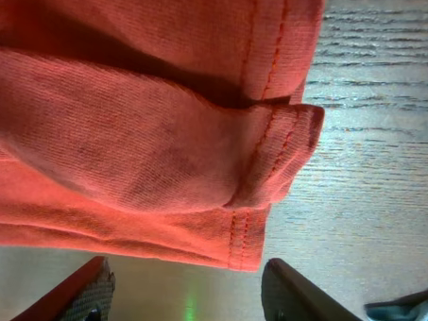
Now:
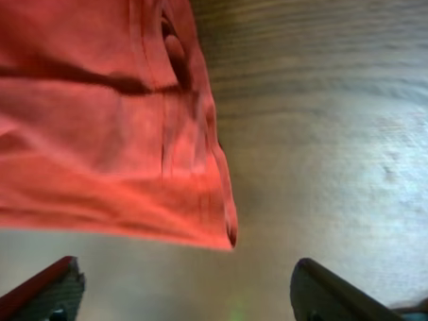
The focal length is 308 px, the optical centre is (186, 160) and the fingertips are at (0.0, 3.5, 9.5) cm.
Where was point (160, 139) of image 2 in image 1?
[243, 167]
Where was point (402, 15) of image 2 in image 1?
out of view
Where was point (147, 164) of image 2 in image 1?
[212, 200]
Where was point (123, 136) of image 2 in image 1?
[186, 159]
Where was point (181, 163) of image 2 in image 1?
[262, 201]
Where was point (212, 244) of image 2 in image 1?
[234, 267]
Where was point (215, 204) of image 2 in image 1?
[254, 226]
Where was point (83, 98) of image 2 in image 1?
[127, 97]
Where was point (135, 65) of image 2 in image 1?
[242, 59]
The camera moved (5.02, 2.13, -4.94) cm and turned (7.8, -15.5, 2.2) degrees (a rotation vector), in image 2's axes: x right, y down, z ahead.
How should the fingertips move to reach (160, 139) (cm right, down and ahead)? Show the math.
Same point in image 1: (243, 167)
Lens distortion: small
With the camera's turn undone = (243, 167) rotated by (-7.8, 15.5, -2.2) degrees = (339, 208)
Shift in x = 339 - 160 = 179 px
Pixels from centre = 339 - 186 = 153 px
Depth = (focal length * move right - pixels from centre * move ahead) / shift = (308 * 5.02 - 153 * (-4.94)) / 179 = (1546.16 - (-755.82)) / 179 = 2301.98 / 179 = 12.9 cm
Right of the camera = (x - centre x) * depth / focal length = (160 - 186) * 12.9 / 308 = -1.1 cm
Down from the camera = (y - centre y) * depth / focal length = (139 - 160) * 12.9 / 308 = -0.9 cm
Offset = (right, down, depth) - fingertips = (-1.1, -0.9, 12.9) - (0.0, 3.5, 9.5) = (-1.1, -4.4, 3.4) cm
If I closed now, would that point be between the fingertips? no
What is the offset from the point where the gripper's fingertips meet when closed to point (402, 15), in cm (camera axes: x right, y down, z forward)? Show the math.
Same point in image 1: out of view, so can't triangulate
Depth by eye ~ 10.2 cm
Right of the camera ~ 7.3 cm
Down from the camera ~ -4.9 cm
Offset = (right, down, depth) - fingertips = (7.3, -4.9, 10.2) - (0.0, 3.5, 9.5) = (7.3, -8.4, 0.7) cm
If I closed now, would that point be between the fingertips? no
